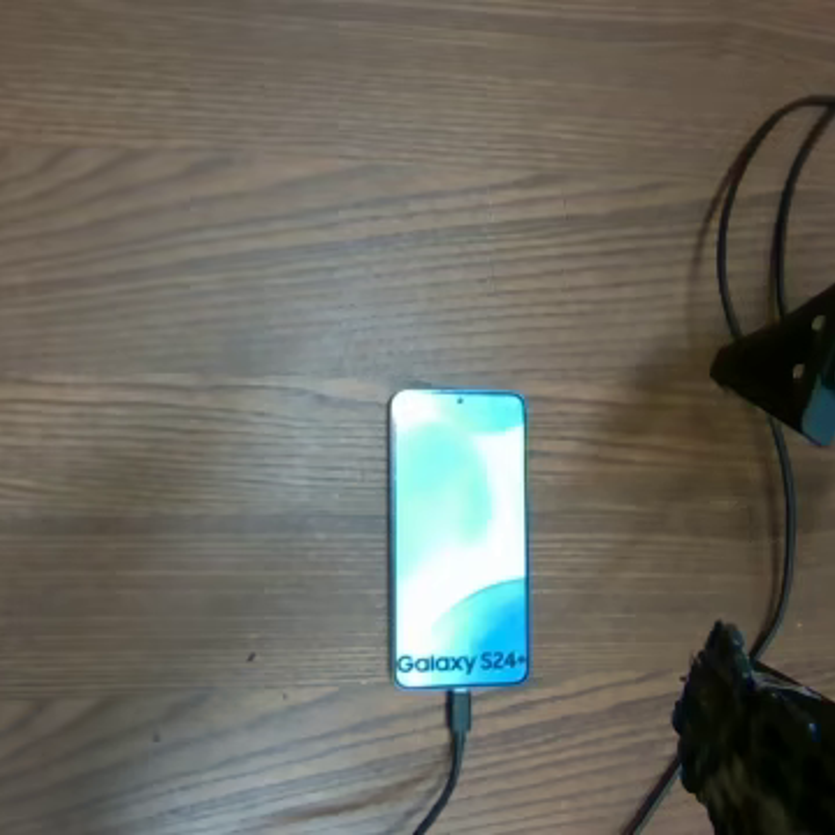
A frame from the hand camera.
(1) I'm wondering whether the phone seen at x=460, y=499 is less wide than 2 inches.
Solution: no
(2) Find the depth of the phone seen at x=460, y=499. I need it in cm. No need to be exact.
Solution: 40 centimeters.
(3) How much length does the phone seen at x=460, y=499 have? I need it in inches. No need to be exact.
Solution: Maybe 6 inches.
